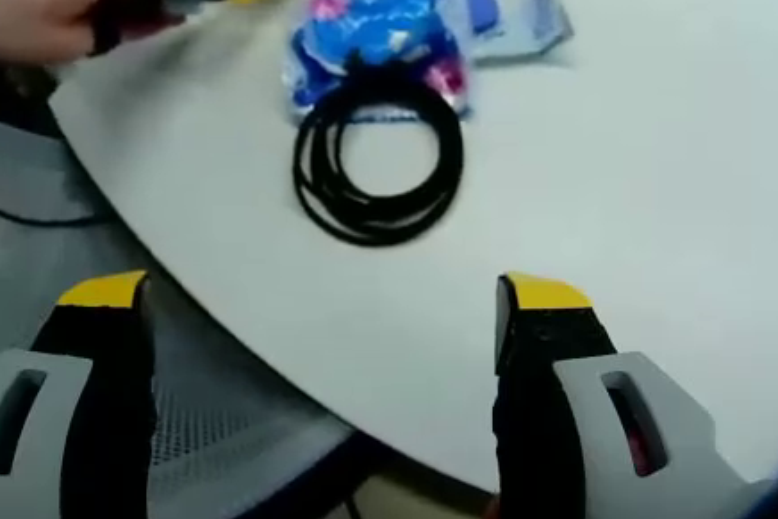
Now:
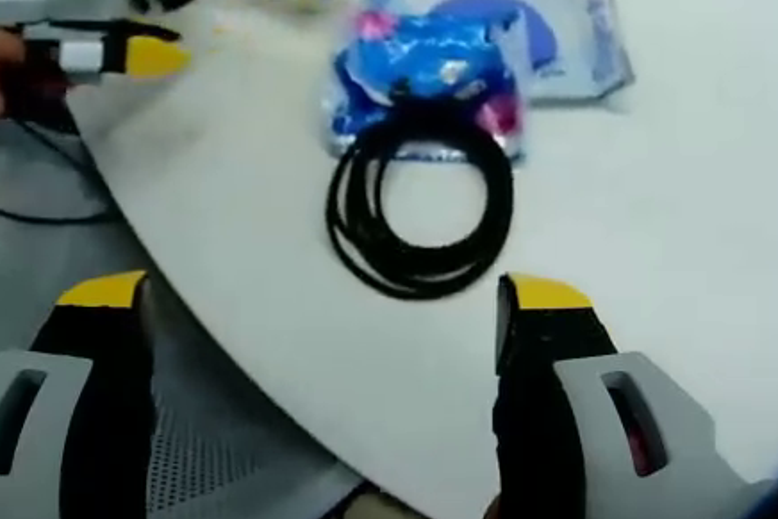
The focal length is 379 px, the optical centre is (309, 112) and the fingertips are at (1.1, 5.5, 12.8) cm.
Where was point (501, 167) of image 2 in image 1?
[450, 123]
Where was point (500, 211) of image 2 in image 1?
[452, 162]
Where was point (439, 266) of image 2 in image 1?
[398, 213]
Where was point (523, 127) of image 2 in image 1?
[468, 85]
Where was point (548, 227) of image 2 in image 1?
[496, 174]
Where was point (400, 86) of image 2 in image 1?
[352, 57]
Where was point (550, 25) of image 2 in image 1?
out of view
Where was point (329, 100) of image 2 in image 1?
[288, 75]
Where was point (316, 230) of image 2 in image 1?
[284, 192]
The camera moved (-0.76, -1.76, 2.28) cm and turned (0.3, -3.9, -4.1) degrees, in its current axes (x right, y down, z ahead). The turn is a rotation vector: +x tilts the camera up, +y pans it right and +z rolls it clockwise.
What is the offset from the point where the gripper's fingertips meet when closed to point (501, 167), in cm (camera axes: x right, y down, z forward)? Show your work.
In image 1: (450, 123)
Lens distortion: too large to triangulate
Depth by eye ≈ 18.3 cm
Right of the camera ≈ 10.2 cm
Down from the camera ≈ 3.0 cm
From the fingertips = (right, down, depth) − fingertips = (10.2, 3.0, 18.3) − (1.1, 5.5, 12.8) = (9.1, -2.5, 5.5) cm
Between the fingers? no
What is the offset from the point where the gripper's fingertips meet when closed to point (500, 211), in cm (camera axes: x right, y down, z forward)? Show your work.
In image 1: (452, 162)
Lens distortion: too large to triangulate
Depth by eye ≈ 17.0 cm
Right of the camera ≈ 9.6 cm
Down from the camera ≈ 5.0 cm
From the fingertips = (right, down, depth) − fingertips = (9.6, 5.0, 17.0) − (1.1, 5.5, 12.8) = (8.5, -0.5, 4.2) cm
Between the fingers? no
